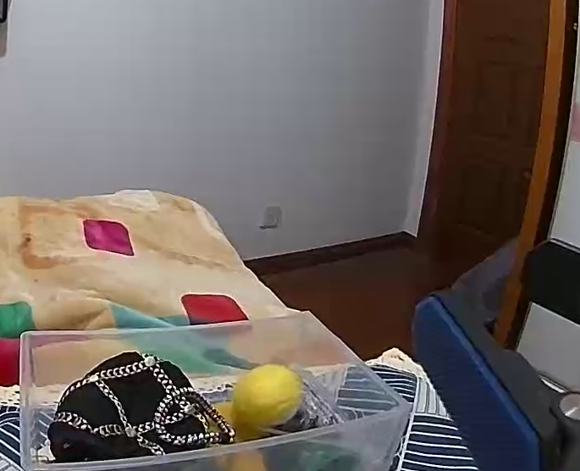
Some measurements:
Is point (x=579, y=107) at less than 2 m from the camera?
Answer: Yes.
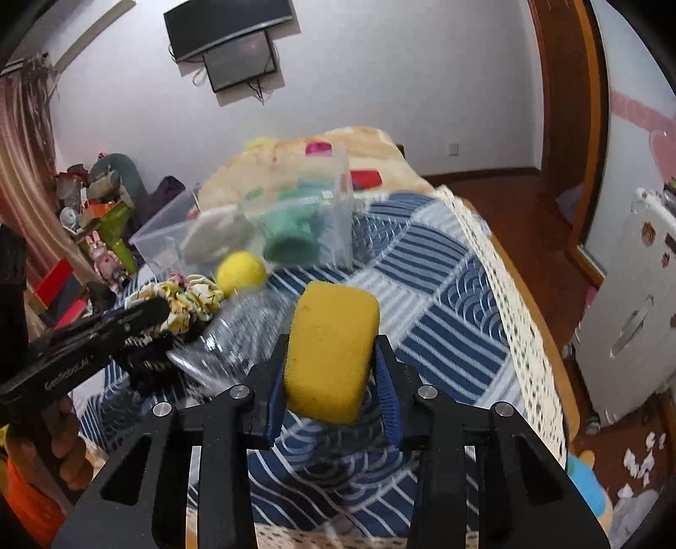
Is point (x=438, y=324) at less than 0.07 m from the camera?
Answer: No.
